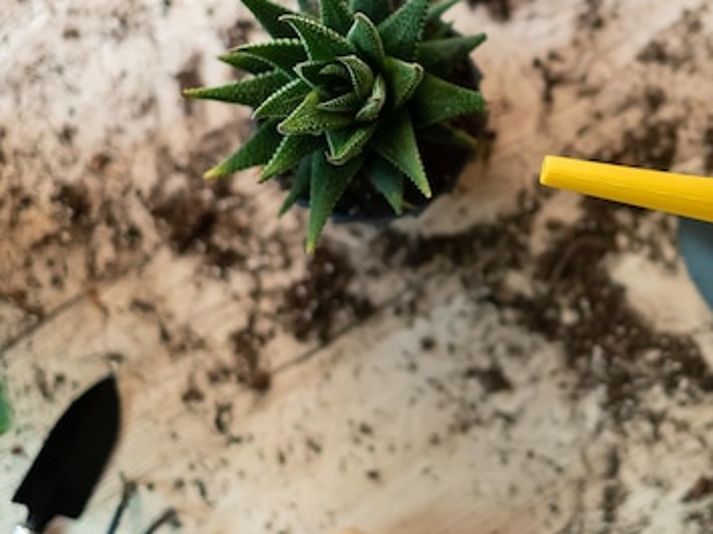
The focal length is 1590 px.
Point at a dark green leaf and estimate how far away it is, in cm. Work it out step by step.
Position in the image: (244, 89)
Opposite edges: (186, 95), (293, 79)
Apparent size = √((293 - 186)² + (95 - 79)²) = 108 px
Actual size ≈ 4.5 cm
Depth = focal length · actual size / apparent size = 1590 · 4.5 / 108 = 66.2 cm
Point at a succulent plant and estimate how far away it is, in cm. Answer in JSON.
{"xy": [351, 91], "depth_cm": 64.7}
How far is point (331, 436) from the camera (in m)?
0.759
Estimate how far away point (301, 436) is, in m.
0.760
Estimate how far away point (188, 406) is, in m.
0.764
